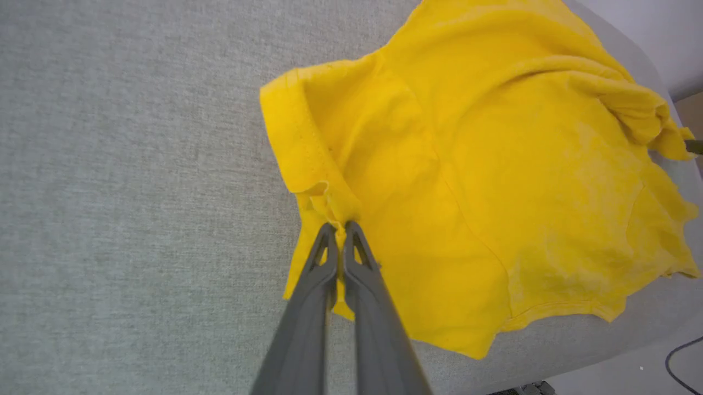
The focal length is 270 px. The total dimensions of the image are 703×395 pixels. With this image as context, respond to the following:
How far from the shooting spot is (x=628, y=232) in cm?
22.9

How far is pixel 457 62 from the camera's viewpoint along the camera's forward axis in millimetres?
178

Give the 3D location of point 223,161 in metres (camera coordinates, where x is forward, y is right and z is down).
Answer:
(0.128, -0.059, -0.014)

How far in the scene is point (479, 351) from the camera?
0.156 meters

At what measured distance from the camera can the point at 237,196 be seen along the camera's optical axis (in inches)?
5.04

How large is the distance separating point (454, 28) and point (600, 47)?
0.186m

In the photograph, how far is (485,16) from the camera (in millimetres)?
183

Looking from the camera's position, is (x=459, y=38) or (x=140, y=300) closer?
(x=140, y=300)

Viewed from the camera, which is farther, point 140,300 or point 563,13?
point 563,13

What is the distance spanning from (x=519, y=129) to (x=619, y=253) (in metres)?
0.136

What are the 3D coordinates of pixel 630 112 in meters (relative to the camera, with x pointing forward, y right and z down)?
(0.252, 0.278, -0.077)

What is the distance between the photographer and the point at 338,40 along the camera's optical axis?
0.526 ft

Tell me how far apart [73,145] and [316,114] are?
0.103m

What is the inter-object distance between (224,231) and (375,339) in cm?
9.2

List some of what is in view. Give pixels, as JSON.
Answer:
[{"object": "dark cable", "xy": [668, 359]}]

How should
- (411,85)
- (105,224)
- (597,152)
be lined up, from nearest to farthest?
(105,224), (411,85), (597,152)

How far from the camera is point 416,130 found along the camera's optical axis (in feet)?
0.524

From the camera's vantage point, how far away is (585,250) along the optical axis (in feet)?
0.653
